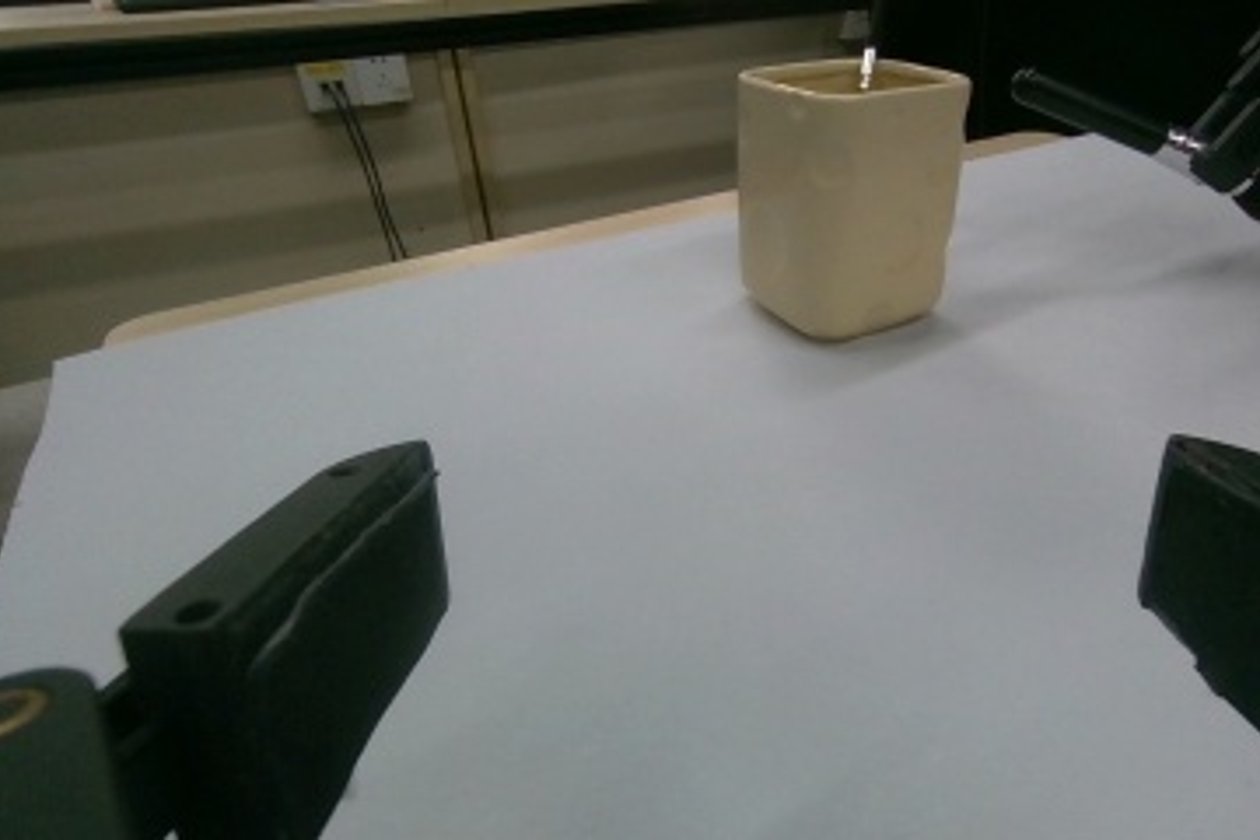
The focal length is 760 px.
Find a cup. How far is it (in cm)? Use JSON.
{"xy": [848, 148], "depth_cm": 29.7}
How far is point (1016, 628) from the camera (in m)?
0.211
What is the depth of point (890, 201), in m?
0.316
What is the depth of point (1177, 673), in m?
0.197
